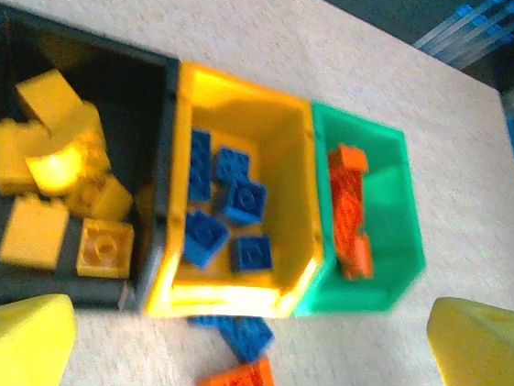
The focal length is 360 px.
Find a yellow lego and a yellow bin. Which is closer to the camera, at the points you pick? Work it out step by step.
Yellow lego: at (37, 225), depth ≈ 22.8 cm
Yellow bin: at (248, 117), depth ≈ 32.3 cm
Compare the depths: 22.8 < 32.3
Answer: yellow lego
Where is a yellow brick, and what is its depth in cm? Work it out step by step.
Location: (49, 99)
Edges: (31, 78), (63, 119)
Size in the image = √((63 - 31)² + (119 - 78)²) = 52 px
Real size ≈ 3.8 cm
Depth = focal length · real size / size in the image = 360 · 3.8 / 52 = 26.3 cm
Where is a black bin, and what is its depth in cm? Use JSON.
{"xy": [128, 81], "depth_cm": 27.4}
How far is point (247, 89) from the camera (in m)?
0.288
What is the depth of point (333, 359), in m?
0.341
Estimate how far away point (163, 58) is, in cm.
25.9
